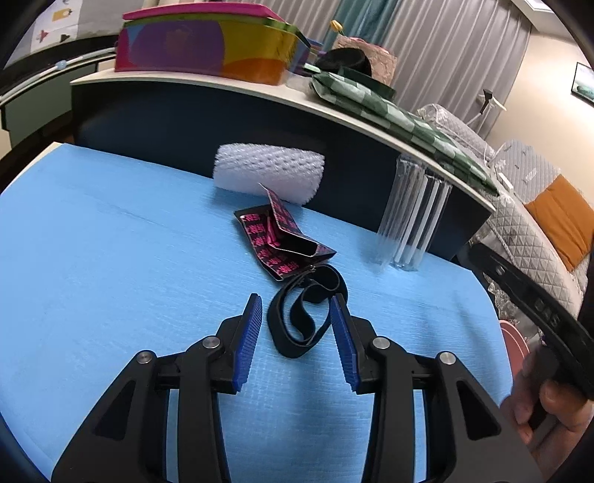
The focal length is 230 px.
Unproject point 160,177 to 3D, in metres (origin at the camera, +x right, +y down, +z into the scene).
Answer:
(-0.141, -0.067, 0.198)

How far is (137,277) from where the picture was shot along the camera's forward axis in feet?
0.416

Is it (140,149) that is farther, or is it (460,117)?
(460,117)

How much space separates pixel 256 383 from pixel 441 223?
0.799ft

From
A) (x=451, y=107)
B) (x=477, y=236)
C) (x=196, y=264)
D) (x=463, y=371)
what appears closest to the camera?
(x=463, y=371)

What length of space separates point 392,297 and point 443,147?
0.162 metres

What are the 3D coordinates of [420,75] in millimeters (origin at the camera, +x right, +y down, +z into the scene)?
(1063, -1433, 1358)

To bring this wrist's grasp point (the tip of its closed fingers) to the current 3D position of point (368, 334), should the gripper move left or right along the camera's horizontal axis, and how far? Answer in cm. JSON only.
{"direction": "right", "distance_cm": 3.0}

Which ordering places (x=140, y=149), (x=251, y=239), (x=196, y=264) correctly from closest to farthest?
(x=196, y=264), (x=251, y=239), (x=140, y=149)

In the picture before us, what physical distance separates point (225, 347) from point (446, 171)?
24.2 cm

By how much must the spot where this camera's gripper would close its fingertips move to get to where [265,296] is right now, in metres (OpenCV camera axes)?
(-0.022, 0.002, 0.023)

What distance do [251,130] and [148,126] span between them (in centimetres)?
12.0

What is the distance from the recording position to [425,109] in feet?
4.107

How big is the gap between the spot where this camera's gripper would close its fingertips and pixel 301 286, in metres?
0.027

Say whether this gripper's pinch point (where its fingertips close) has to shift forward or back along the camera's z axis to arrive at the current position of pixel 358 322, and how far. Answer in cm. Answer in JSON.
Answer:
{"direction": "back", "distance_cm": 3.8}

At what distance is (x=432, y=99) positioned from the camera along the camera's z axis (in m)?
1.485

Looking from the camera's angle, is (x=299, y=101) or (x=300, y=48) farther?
(x=300, y=48)

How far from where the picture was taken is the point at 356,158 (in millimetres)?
192

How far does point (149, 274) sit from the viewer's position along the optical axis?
0.132 metres

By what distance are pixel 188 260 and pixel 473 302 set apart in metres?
0.323

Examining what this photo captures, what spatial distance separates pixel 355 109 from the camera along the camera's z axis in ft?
0.600

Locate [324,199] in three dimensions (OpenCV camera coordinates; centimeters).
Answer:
(2.7, -4.2, 22.4)

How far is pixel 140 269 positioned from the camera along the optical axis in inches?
5.18

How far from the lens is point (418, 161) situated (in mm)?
182

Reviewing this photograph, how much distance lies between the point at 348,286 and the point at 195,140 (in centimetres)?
19.7

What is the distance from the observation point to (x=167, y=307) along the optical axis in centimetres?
12.4

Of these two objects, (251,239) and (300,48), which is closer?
(251,239)
